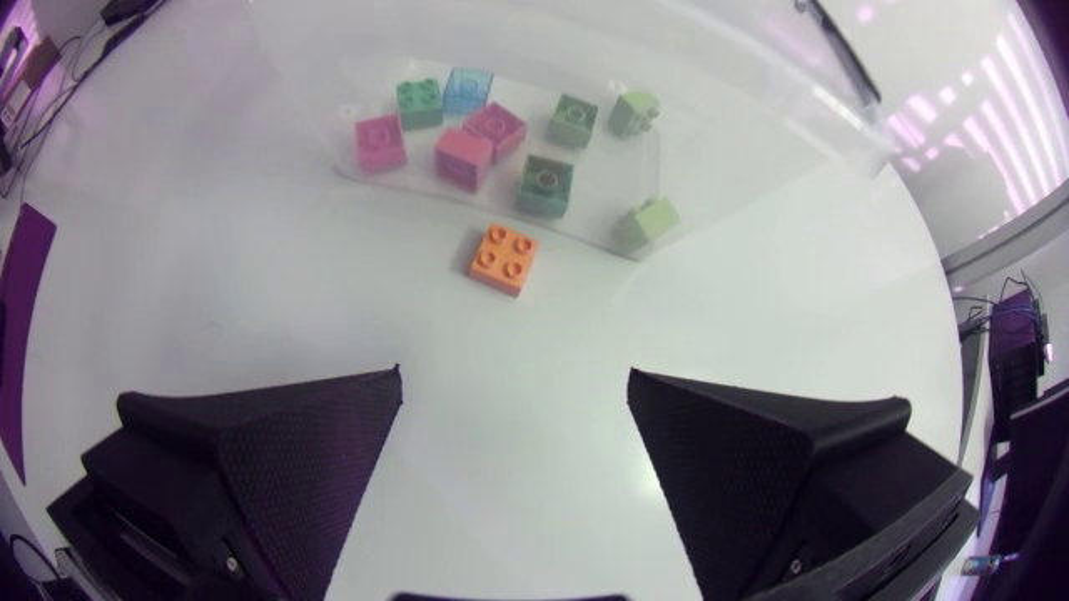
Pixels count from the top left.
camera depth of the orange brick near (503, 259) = 21.5 centimeters.
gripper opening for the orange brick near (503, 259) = 3.2 centimeters.
